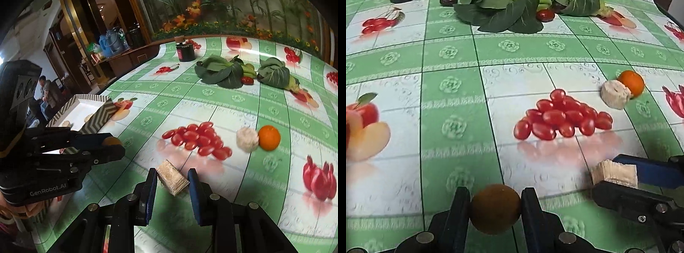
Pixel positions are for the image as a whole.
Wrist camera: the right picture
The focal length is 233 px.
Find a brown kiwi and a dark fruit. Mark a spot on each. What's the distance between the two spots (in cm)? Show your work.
Brown kiwi: at (495, 209), depth ≈ 10.7 cm
Dark fruit: at (447, 0), depth ≈ 29.7 cm
Difference across the image ≈ 25.2 cm
Depth difference = 29.7 − 10.7 = 19.0 cm
Distance = √(difference across the image² + depth difference²) = √(25.2² + 19.0²) = 31.6 cm
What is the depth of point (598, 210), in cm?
15.4
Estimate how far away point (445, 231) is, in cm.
8.3
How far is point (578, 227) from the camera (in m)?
0.147
